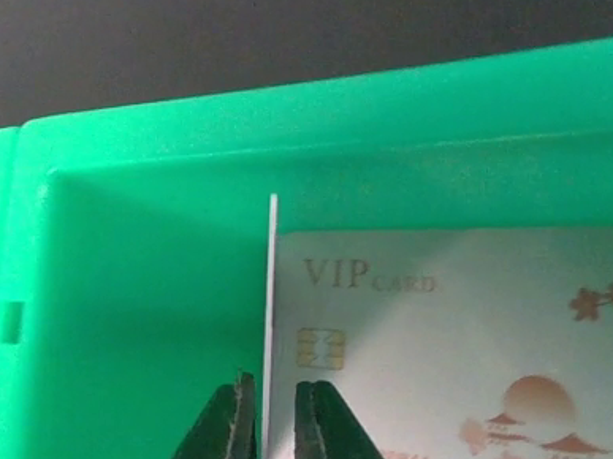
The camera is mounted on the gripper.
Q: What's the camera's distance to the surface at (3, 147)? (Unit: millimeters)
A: 106
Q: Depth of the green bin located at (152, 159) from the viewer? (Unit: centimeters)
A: 9.4
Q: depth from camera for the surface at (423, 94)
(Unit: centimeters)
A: 7.8
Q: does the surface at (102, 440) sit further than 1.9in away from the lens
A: yes
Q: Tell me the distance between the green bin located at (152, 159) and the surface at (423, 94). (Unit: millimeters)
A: 42
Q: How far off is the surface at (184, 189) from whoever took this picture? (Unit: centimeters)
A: 10.9
